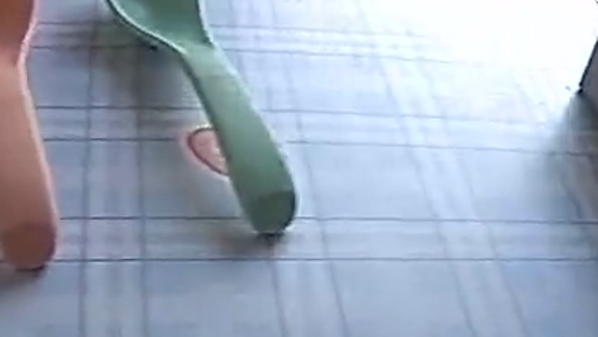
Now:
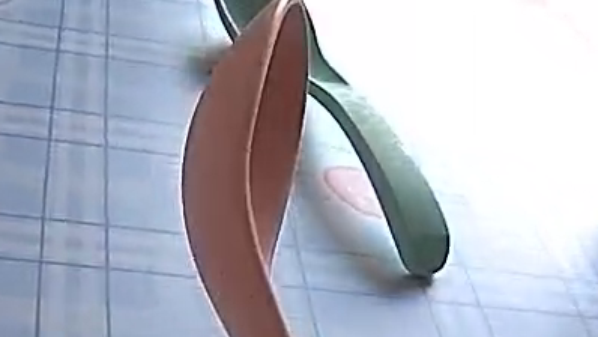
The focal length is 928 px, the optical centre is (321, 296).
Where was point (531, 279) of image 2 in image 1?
[396, 223]
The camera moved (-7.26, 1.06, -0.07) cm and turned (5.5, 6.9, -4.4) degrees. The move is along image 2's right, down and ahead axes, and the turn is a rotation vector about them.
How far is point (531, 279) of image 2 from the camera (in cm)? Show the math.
Same point in image 1: (396, 223)
Lens distortion: small
Corrected for the turn = (396, 223) rotated by (-5.5, -6.9, 4.4) degrees = (286, 314)
Disparity in x = 286 - 531 = -245 px
Pixels from centre = 286 - 321 = -35 px
Depth = (focal length * move right - pixels from centre * move ahead) / disparity = (928 * (-7.26) - (-35) * (-0.07)) / (-245) = (-6737.28 - 2.45) / (-245) = -6739.73 / (-245) = 27.5 cm
